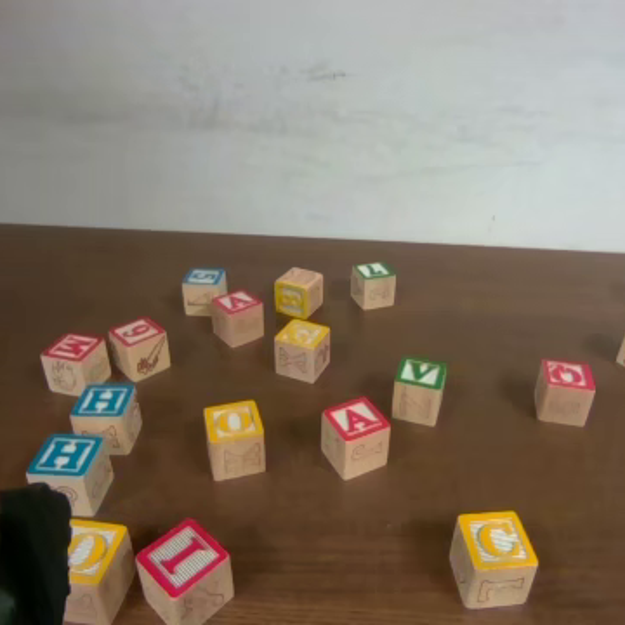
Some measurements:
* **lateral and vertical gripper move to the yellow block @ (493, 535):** right by 70 mm / down by 136 mm
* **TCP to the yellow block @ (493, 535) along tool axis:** 119 mm
